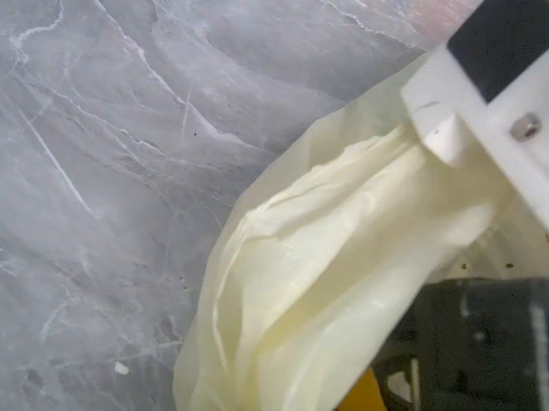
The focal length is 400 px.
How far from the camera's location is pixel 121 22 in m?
0.25

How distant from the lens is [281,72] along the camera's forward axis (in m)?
0.26

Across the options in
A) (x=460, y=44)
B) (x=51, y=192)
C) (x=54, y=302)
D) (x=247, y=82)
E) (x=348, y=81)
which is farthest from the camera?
(x=348, y=81)

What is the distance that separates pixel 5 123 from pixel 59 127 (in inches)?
0.89

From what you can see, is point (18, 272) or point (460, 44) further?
point (18, 272)

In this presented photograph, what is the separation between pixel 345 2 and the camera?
31.7 cm

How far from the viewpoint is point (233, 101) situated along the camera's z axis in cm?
24.1

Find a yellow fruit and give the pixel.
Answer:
[364, 405]

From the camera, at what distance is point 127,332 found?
167 millimetres

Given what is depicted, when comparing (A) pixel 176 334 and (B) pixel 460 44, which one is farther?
(A) pixel 176 334

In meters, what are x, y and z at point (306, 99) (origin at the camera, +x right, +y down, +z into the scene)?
(0.020, -0.061, 0.256)

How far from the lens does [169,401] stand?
0.517 ft

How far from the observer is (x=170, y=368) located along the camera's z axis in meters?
0.16

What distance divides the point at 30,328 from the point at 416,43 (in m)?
0.31

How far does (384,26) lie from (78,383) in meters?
0.30

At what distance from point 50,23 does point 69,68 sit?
0.106ft

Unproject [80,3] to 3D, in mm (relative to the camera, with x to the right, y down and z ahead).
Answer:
(-113, -110, 248)

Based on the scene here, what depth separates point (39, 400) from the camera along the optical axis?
0.487 ft
